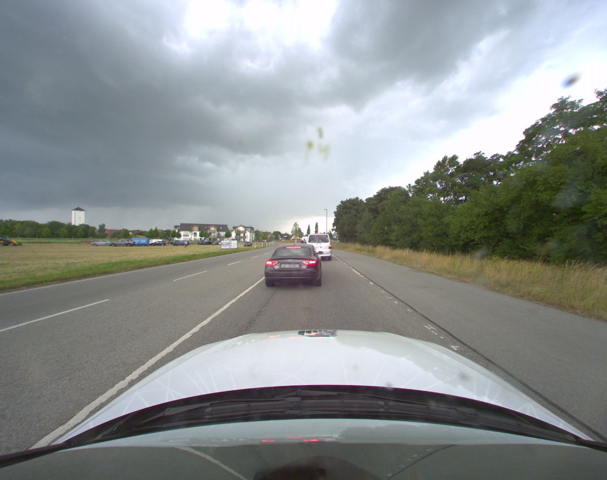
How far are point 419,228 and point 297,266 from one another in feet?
67.4

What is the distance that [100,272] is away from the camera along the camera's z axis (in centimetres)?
1227

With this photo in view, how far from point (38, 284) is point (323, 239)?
13.6m

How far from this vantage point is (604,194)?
842cm

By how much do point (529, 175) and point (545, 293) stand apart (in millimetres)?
7742

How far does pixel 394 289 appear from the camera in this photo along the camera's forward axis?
715 centimetres

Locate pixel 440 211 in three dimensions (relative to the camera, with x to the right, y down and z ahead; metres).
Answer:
(12.21, -2.47, 20.73)

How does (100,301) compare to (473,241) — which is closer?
(100,301)

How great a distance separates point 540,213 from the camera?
48.5ft

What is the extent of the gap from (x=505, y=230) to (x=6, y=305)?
21.8 metres

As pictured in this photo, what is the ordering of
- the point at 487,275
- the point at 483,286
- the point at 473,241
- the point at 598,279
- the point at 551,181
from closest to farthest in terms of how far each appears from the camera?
the point at 598,279 → the point at 483,286 → the point at 487,275 → the point at 551,181 → the point at 473,241

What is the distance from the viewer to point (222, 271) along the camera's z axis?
1234 cm

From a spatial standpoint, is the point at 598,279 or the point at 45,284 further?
the point at 45,284

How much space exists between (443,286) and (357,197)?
64785 millimetres

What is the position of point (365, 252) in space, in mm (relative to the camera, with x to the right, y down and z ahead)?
(7424, 1412, 28060)

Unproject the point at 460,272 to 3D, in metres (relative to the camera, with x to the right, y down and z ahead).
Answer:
(7.09, 1.46, 10.52)

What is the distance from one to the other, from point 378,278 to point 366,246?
82.0 ft

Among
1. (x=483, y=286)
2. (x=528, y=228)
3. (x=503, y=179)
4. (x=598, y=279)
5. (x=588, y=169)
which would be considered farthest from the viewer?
(x=528, y=228)

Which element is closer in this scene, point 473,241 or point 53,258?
point 473,241

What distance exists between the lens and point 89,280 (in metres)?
10.2

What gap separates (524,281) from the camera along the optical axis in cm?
726

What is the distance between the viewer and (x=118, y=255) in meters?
35.0

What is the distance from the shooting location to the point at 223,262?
17843mm
